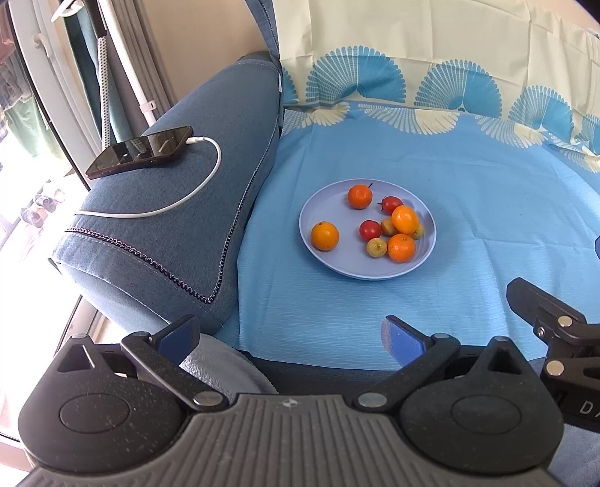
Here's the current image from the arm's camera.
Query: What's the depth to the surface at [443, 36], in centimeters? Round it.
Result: roughly 45 centimeters
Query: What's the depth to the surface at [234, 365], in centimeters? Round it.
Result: roughly 25 centimeters
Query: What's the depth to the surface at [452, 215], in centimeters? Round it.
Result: roughly 39 centimeters
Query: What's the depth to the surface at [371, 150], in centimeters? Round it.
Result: roughly 51 centimeters
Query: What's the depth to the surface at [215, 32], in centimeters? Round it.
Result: roughly 67 centimeters
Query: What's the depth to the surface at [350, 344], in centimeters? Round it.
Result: roughly 29 centimeters
